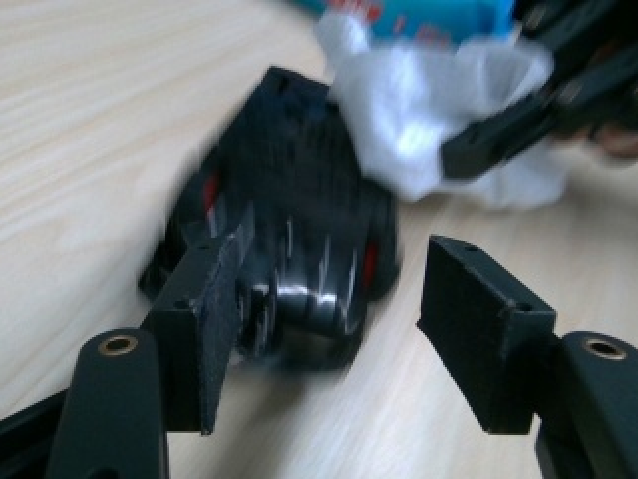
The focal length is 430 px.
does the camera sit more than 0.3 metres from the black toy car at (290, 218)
no
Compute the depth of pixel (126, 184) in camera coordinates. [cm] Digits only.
15.7
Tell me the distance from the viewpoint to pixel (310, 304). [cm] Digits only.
10.1
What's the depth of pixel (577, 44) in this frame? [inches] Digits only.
6.8
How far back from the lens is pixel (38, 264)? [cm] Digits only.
12.8
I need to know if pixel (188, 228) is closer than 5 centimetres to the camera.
no
